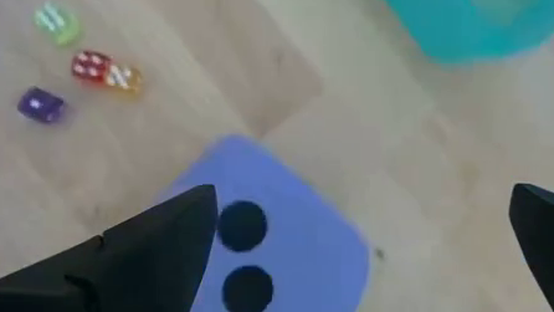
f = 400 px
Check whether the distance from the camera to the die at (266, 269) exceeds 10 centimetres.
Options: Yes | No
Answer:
Yes
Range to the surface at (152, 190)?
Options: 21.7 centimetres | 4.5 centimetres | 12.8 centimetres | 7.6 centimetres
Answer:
21.7 centimetres
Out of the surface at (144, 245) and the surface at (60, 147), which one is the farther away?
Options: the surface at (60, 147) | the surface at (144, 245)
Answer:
the surface at (60, 147)
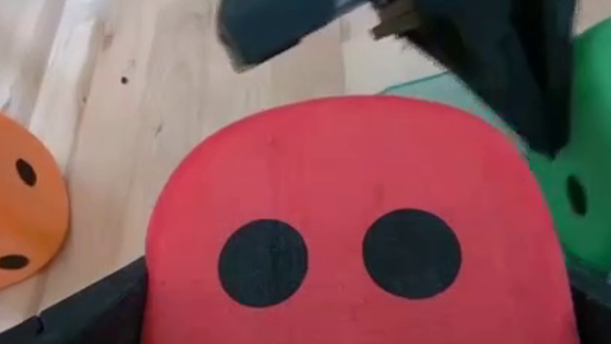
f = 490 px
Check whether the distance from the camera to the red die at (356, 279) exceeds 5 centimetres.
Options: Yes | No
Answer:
Yes
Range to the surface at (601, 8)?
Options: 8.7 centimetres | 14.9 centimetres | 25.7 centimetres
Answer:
25.7 centimetres
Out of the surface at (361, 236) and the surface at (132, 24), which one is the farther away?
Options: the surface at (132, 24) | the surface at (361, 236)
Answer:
the surface at (132, 24)
